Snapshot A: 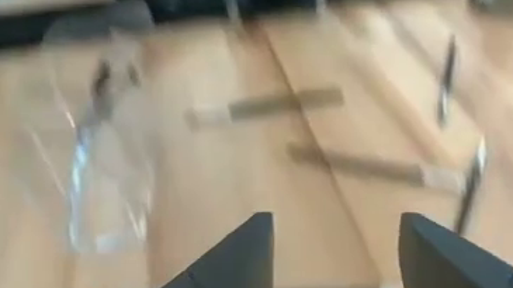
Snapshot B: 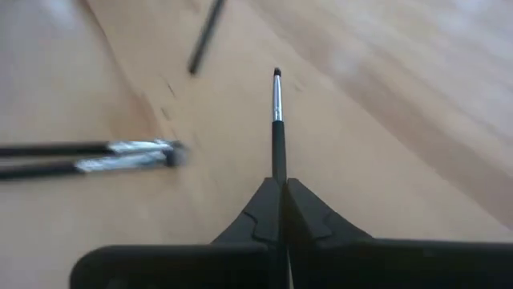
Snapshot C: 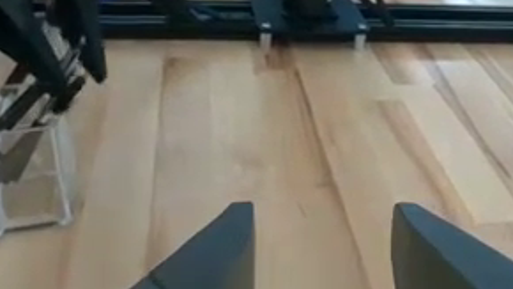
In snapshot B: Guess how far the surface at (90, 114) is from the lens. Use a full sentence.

The distance between the camera and the surface at (90, 114) comes out to 16 cm.

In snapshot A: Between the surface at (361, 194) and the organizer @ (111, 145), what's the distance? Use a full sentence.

Taking depth into account, the surface at (361, 194) and the organizer @ (111, 145) are 21 cm apart.

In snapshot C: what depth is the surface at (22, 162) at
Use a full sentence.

The surface at (22, 162) appears at a camera distance of 37 cm.

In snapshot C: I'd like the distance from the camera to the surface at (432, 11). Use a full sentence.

The surface at (432, 11) lies at roughly 71 cm from the camera.

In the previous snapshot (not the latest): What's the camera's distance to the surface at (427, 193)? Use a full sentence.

Relative to the camera, the surface at (427, 193) sits at a depth of 13 cm.

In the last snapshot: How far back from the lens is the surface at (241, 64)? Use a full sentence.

Along the camera's viewing axis, the surface at (241, 64) is 59 cm out.

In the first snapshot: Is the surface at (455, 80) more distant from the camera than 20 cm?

yes

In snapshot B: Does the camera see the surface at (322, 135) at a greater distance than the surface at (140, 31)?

no

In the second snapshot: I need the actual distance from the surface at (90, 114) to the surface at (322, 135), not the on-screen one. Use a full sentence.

Taking depth into account, the surface at (90, 114) and the surface at (322, 135) are 14 cm apart.

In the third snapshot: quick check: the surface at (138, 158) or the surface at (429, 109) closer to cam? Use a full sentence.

Of the surface at (429, 109) and the surface at (138, 158), the one nearer the lens is the surface at (138, 158).

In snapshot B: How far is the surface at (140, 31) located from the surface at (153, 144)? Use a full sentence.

The segment joining the surface at (140, 31) and the surface at (153, 144) has a length of 12 cm.

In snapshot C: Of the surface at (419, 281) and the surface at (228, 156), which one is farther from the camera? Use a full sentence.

When the surface at (228, 156) and the surface at (419, 281) are compared by camera distance, the farther is the surface at (228, 156).

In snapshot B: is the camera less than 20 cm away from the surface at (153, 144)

yes

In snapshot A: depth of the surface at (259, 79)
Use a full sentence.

Along the camera's viewing axis, the surface at (259, 79) is 45 cm out.

